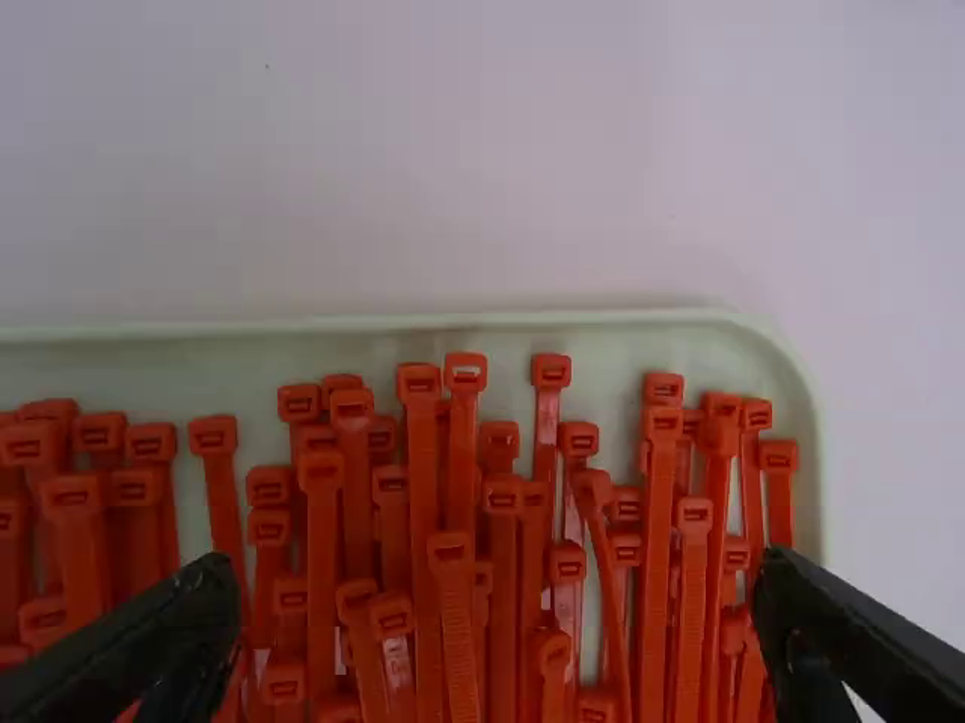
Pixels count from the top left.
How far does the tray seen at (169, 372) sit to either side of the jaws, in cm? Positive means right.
-7.3
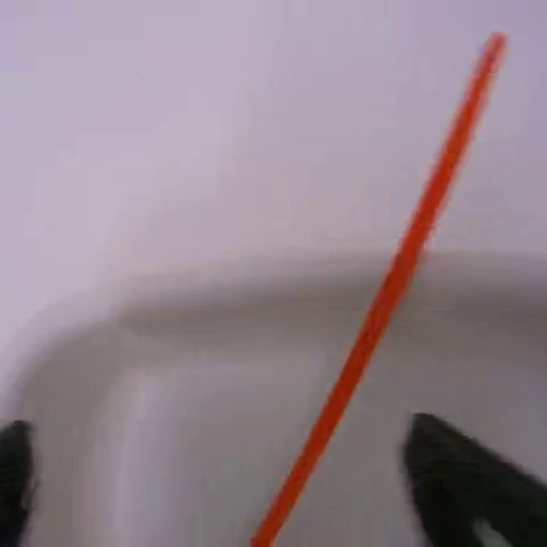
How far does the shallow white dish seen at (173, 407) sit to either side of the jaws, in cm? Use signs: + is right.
-1.7
